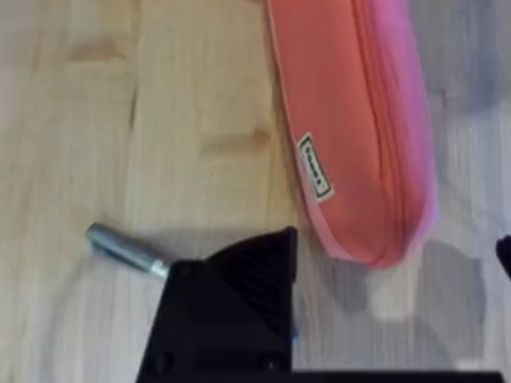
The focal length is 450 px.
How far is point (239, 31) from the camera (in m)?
0.310
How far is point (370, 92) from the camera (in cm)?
21.2
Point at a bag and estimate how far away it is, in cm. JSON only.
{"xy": [352, 126], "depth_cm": 21.6}
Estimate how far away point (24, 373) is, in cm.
26.1
